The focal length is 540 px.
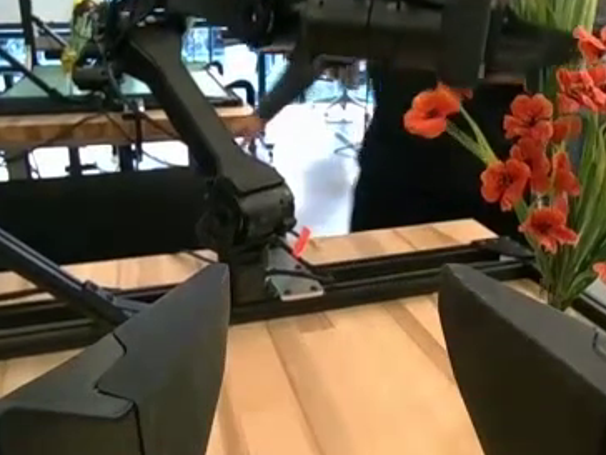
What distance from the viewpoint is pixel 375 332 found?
0.58m

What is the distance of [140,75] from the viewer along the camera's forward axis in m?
0.60

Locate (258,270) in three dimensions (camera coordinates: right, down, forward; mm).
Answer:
(-48, 46, 587)

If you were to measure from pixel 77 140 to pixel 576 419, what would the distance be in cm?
155.3

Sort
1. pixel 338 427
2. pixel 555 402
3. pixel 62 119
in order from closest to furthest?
pixel 555 402
pixel 338 427
pixel 62 119

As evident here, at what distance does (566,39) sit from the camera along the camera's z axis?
1.112 feet

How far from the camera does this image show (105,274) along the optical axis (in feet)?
2.24

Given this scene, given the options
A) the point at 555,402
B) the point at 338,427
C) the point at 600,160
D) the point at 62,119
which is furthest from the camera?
the point at 62,119

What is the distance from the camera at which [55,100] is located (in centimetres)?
152.4

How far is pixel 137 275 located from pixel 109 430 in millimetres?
655

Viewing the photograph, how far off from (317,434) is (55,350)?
0.28m

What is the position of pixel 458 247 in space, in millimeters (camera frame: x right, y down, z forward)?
(211, 26, 740)

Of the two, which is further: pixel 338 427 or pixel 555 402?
pixel 338 427

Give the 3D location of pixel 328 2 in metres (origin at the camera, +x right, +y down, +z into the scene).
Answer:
(0.019, -0.167, 0.393)

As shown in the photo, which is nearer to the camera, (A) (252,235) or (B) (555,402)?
(B) (555,402)

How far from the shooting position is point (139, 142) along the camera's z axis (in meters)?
1.49

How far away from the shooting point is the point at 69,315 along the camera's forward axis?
1.859ft

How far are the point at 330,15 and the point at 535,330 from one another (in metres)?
0.36

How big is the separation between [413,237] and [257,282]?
29.4 centimetres

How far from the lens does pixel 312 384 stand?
0.51 metres

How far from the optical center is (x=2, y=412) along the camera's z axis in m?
0.04

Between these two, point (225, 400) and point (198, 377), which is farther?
point (225, 400)

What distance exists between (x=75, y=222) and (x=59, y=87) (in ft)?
2.81
